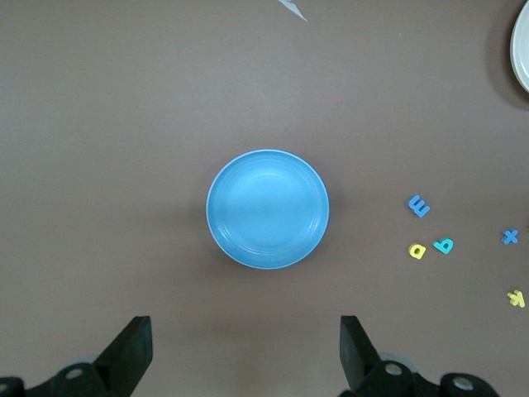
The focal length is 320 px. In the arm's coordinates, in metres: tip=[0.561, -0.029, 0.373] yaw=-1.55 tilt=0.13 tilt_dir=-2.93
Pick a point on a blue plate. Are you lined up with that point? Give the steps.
Blue plate: at (267, 206)
Where the gripper would land: (255, 192)
Gap right in the picture ≈ 0.020 m
Gap up in the picture ≈ -0.023 m
Picture right, in the arm's axes = (cos(yaw), sin(yaw)) = (cos(-1.55), sin(-1.55)) = (0.021, -1.000)
Picture up, in the arm's axes = (-sin(yaw), cos(yaw)) = (1.000, 0.021)
Move = gap right * picture right + gap up * picture up = 0.020 * (0.021, -1.000) + (-0.023) * (1.000, 0.021) = (-0.023, -0.020) m
Goal = tip + move = (0.561, -0.029) + (-0.023, -0.020) = (0.538, -0.049) m
Distance to move = sqrt((-0.023)^2 + (-0.020)^2) = 0.030 m
Lined up (within 0.02 m)? 0.030 >= 0.02, so no
